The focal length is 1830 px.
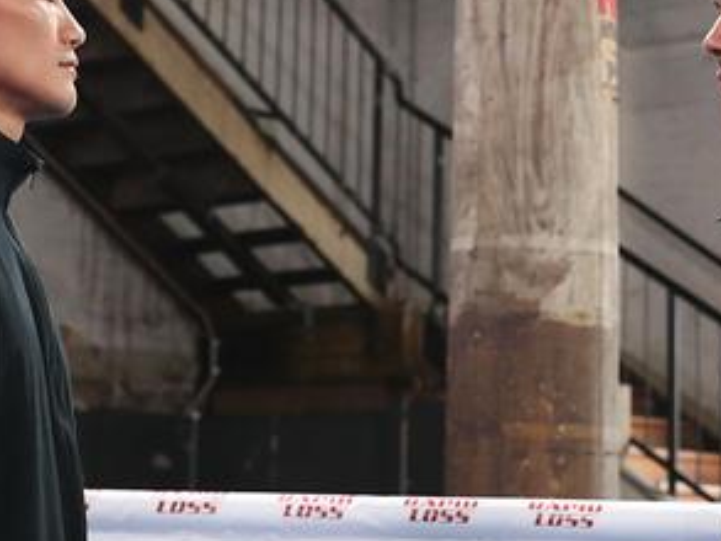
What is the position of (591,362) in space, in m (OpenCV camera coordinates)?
(0.61, 0.24, 4.81)

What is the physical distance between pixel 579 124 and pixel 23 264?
2.93 metres

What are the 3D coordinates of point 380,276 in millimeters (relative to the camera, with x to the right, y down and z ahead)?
(96, 30, 8968)

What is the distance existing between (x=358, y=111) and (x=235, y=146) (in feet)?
8.02

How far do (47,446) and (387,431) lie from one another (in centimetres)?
631

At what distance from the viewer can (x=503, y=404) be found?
474 centimetres

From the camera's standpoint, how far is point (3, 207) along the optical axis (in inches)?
80.2

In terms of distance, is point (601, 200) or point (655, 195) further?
point (655, 195)

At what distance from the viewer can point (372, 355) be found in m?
8.94

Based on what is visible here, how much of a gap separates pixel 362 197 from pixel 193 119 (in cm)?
256

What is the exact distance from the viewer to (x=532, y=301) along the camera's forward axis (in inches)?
187

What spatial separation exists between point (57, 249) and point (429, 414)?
2425 millimetres

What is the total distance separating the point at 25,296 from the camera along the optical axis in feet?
6.46

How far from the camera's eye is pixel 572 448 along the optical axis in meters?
4.74

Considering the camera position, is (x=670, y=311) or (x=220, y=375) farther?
(x=220, y=375)

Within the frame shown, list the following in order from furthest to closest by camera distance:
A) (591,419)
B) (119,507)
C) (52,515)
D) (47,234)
(47,234) → (591,419) → (119,507) → (52,515)

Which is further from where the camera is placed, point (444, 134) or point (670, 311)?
point (444, 134)

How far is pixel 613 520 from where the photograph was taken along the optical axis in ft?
11.1

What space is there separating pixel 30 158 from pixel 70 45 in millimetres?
134

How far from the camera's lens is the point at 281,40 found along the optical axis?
10464 mm

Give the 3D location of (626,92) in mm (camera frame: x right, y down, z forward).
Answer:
(1520, -1020, 10471)

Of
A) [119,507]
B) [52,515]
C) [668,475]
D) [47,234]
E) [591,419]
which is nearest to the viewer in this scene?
[52,515]

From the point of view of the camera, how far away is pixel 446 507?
137 inches
